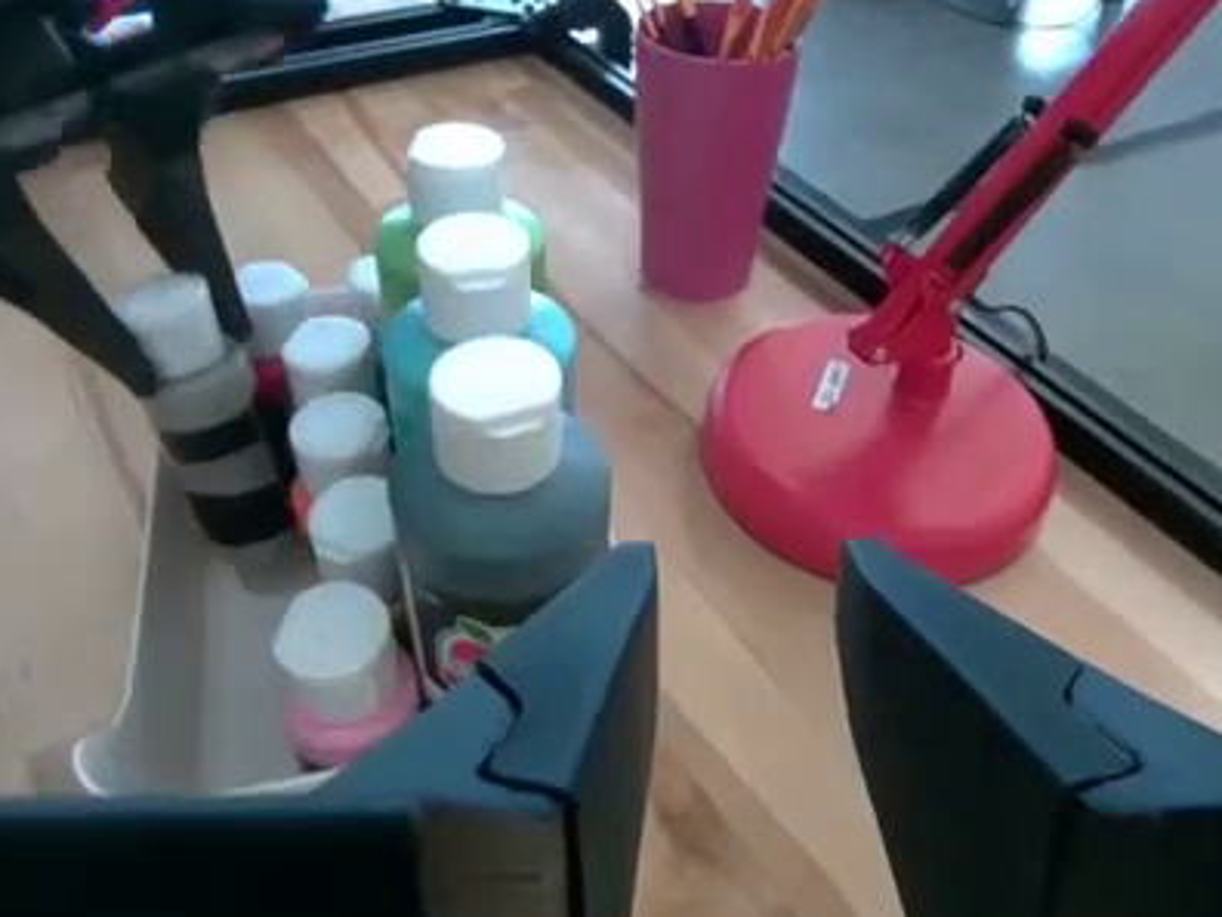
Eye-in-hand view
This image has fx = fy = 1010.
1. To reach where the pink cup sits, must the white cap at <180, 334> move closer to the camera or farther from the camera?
Farther
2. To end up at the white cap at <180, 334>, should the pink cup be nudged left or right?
Left
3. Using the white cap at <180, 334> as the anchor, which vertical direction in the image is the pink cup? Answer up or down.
Up
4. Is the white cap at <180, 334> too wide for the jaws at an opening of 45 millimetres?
No
